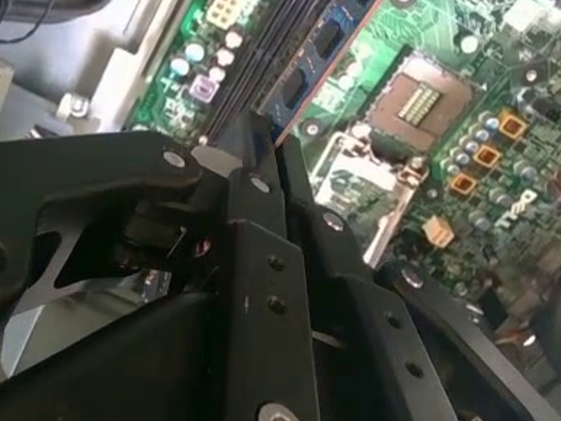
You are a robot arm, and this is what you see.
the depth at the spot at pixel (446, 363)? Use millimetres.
About 105 millimetres.

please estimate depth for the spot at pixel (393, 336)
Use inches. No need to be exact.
That's 3 inches.

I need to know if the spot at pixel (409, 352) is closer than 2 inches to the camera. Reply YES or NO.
NO

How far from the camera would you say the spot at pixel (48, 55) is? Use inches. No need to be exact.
About 11 inches from the camera.

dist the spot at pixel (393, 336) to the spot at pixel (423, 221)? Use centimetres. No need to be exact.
About 24 centimetres.

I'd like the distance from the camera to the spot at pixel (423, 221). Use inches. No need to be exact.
12 inches.

